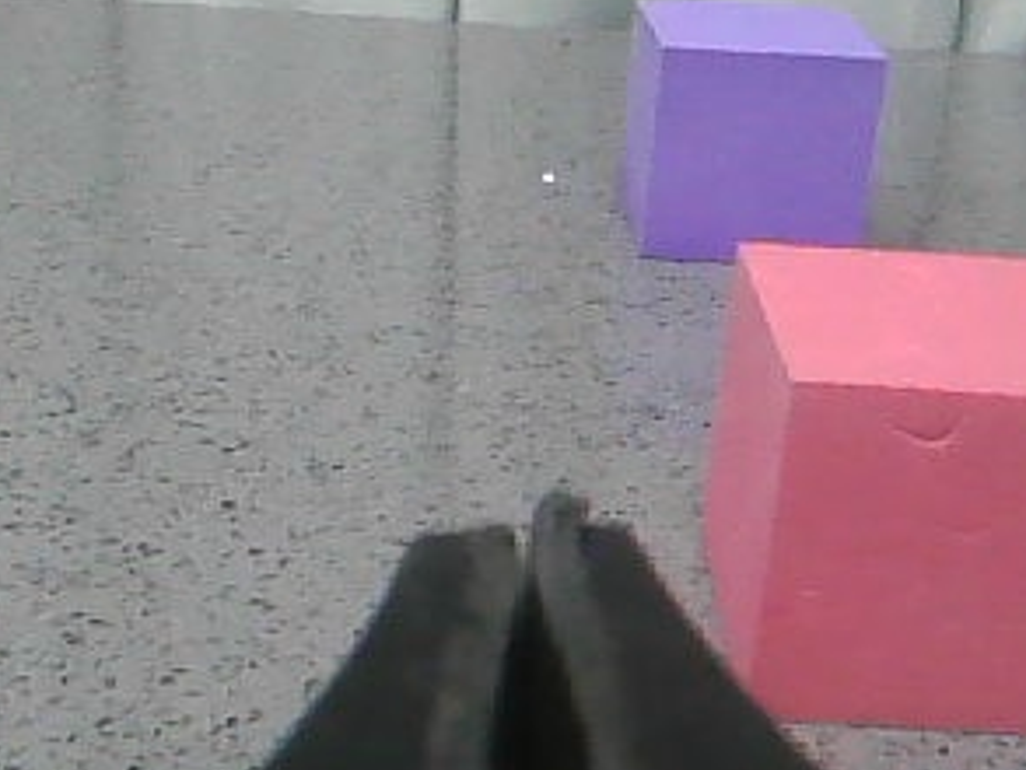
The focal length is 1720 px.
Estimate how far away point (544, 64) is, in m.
0.657
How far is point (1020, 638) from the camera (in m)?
0.275
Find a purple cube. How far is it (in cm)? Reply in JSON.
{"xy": [751, 120], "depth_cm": 46.0}
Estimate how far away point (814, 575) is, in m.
0.272
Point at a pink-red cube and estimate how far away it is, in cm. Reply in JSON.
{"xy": [947, 435], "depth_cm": 26.2}
